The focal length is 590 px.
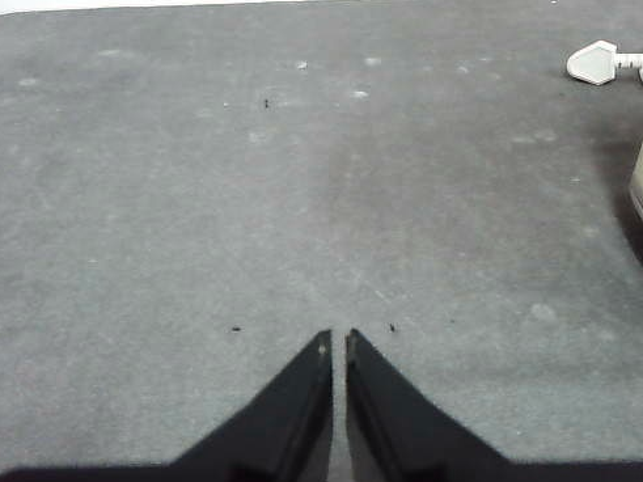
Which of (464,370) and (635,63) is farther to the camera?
(635,63)

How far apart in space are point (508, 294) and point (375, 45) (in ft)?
1.181

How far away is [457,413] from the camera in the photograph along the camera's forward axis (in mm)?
240

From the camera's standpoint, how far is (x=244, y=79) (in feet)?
1.719

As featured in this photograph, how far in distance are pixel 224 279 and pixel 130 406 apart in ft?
0.270

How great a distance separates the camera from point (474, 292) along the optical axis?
0.295m

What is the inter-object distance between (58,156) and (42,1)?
1.245ft

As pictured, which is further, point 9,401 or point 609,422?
point 9,401

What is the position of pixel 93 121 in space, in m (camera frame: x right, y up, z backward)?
(-0.177, 0.093, -0.468)

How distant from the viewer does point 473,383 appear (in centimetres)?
25.1

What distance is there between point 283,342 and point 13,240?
0.593 ft

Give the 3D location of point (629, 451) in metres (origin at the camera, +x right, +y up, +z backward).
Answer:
(0.115, -0.079, -0.223)

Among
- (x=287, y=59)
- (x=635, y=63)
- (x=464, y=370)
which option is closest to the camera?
(x=464, y=370)

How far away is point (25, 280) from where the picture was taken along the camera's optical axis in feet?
1.048

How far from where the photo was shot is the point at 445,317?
28.2 cm

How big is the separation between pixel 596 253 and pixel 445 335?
0.342 feet

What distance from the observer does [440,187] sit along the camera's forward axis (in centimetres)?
37.0

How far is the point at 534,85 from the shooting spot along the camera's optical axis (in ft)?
1.588

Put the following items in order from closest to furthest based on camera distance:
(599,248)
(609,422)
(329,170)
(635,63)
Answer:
(609,422) < (599,248) < (329,170) < (635,63)

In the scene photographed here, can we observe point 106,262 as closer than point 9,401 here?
No

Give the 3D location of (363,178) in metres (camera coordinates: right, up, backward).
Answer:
(0.027, 0.041, -0.384)

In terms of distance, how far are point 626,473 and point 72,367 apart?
25.8 cm

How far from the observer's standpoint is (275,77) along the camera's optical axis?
52.4cm
